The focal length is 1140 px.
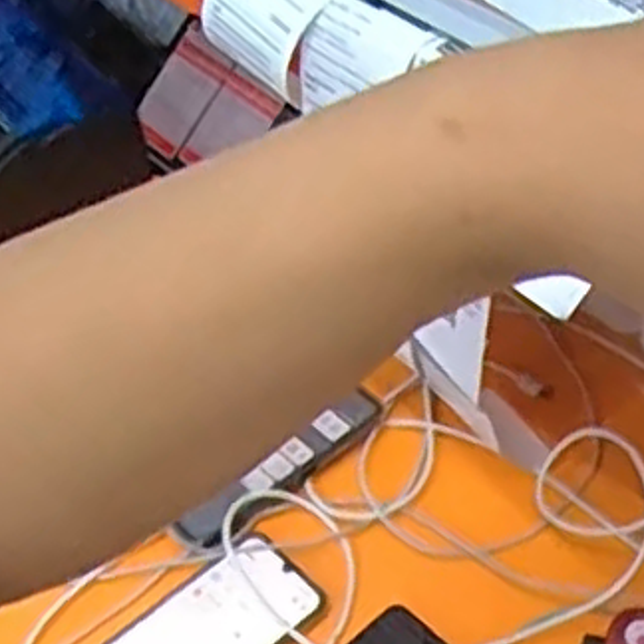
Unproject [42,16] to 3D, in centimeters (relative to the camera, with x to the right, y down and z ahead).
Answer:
(-27.1, -29.6, 115.2)

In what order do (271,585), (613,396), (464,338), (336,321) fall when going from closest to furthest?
(336,321) → (464,338) → (271,585) → (613,396)

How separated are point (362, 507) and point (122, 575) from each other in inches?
6.55

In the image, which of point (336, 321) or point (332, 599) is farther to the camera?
point (332, 599)

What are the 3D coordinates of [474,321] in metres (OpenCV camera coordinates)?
(0.089, 0.000, 0.664)

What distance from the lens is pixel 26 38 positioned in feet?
3.68

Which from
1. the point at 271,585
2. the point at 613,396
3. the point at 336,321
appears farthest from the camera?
the point at 613,396

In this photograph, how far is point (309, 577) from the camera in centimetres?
74.5

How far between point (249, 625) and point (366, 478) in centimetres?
13.5

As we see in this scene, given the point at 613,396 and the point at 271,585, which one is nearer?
the point at 271,585

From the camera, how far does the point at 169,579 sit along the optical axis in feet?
2.46

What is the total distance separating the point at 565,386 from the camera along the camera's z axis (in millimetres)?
843

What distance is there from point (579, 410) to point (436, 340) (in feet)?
0.63

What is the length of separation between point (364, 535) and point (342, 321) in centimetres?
52.8

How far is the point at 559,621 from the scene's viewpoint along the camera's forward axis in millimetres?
689

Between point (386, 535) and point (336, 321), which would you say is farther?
point (386, 535)

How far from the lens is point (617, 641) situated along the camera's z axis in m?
0.64

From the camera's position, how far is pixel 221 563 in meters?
0.75

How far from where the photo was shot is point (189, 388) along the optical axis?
10.83 inches

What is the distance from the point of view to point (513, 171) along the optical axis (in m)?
0.22

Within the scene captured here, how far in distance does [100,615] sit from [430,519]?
0.739ft

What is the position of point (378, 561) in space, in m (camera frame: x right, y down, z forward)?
(0.038, 0.159, 0.749)

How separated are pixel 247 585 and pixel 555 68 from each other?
22.69 inches
